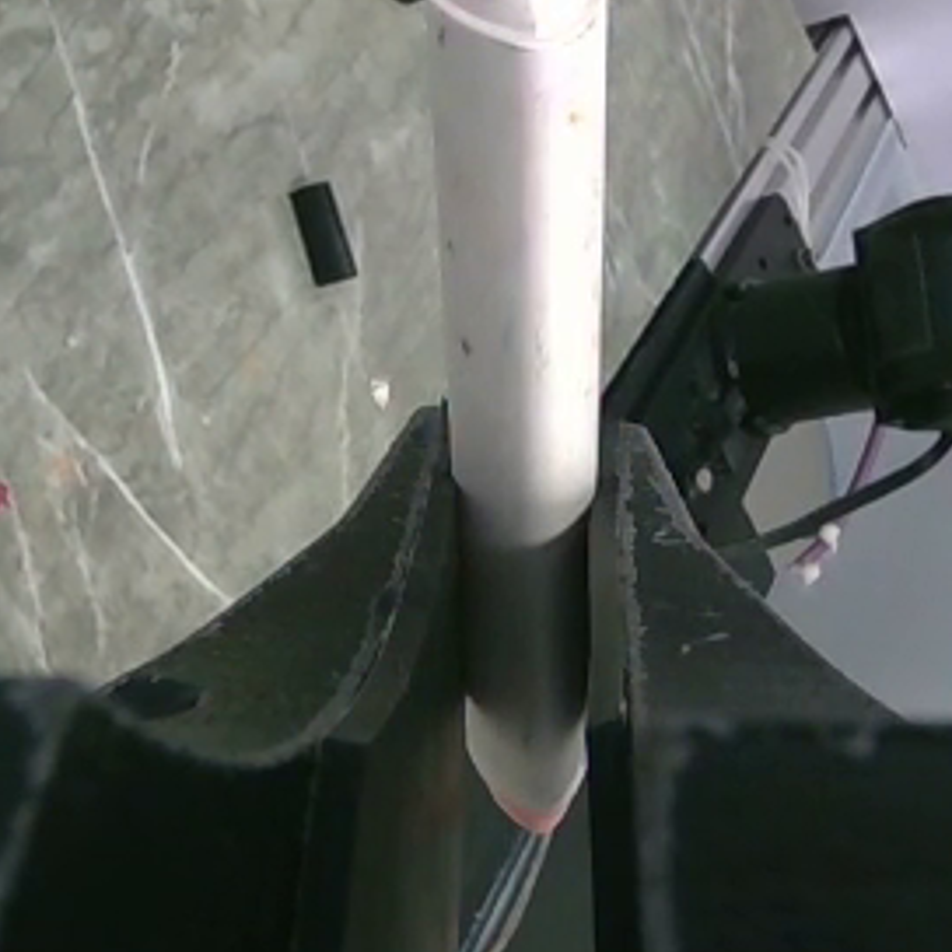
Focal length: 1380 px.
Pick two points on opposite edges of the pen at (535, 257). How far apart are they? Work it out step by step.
Actual size: about 1.2 cm
Edges: (442, 257), (603, 257)
Size in pixels = 603 - 442 = 161 px
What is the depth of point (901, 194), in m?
0.830
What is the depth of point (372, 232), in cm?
43.9
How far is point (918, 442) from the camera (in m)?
0.768
